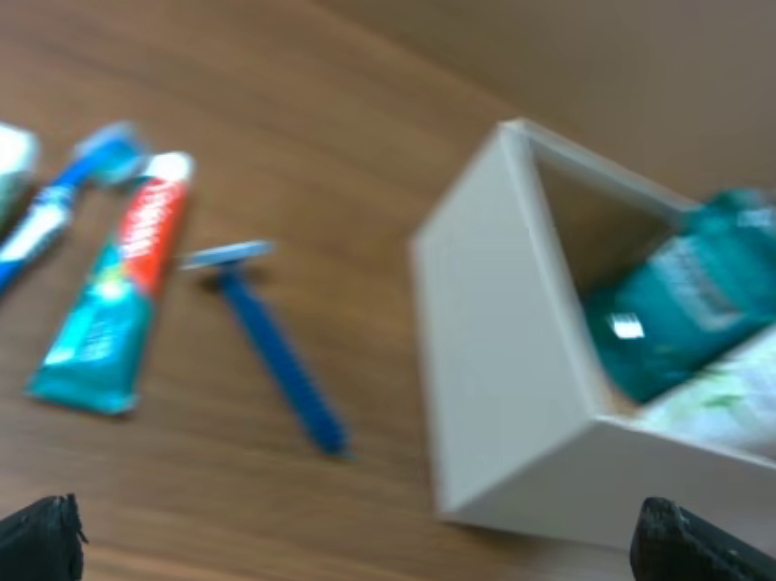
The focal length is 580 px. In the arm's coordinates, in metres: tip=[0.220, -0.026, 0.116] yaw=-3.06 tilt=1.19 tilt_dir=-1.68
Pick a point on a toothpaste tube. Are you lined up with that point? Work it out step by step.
Toothpaste tube: pixel (84, 379)
Where the gripper would land if lowered straight down: below the image
Error right in the image ≈ -0.057 m
Error up in the image ≈ 0.088 m
Image right, in the arm's axes = (cos(yaw), sin(yaw)) = (cos(-3.06), sin(-3.06)) = (-0.997, -0.082)
Image up, in the arm's axes = (-sin(yaw), cos(yaw)) = (0.082, -0.997)
Move = error right × image right + error up × image up = -0.057 × (-0.997, -0.082) + 0.088 × (0.082, -0.997) = (0.064, -0.083) m
Target = tip + move = (0.220, -0.026) + (0.064, -0.083) = (0.284, -0.109) m
Length of the move = √(0.064² + (-0.083)²) = 0.105 m
Lined up (within 0.02 m)? 0.105 ≥ 0.02, so no
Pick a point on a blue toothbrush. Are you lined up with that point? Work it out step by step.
Blue toothbrush: pixel (107, 160)
Where the gripper would land if lowered straight down: below the image
Error right in the image ≈ -0.082 m
Error up in the image ≈ 0.210 m
Image right, in the arm's axes = (cos(yaw), sin(yaw)) = (cos(-3.06), sin(-3.06)) = (-0.997, -0.082)
Image up, in the arm's axes = (-sin(yaw), cos(yaw)) = (0.082, -0.997)
Move = error right × image right + error up × image up = -0.082 × (-0.997, -0.082) + 0.210 × (0.082, -0.997) = (0.099, -0.203) m
Target = tip + move = (0.220, -0.026) + (0.099, -0.203) = (0.319, -0.229) m
Length of the move = √(0.099² + (-0.203)²) = 0.226 m
Lined up (within 0.02 m)? 0.226 ≥ 0.02, so no
